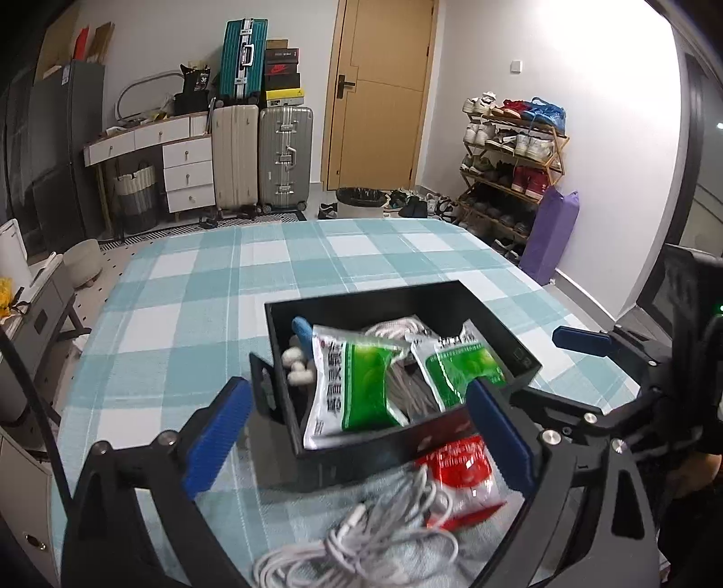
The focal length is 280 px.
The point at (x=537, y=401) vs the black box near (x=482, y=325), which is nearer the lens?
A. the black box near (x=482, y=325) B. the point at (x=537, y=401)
B
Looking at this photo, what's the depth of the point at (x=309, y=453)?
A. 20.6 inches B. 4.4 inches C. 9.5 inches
B
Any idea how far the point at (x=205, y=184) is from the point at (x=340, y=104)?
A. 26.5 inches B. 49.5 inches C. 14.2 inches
B
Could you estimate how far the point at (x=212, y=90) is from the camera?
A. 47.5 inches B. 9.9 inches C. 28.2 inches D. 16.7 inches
A
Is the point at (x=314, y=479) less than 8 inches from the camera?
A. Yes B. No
A
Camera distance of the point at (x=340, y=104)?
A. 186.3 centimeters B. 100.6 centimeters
A
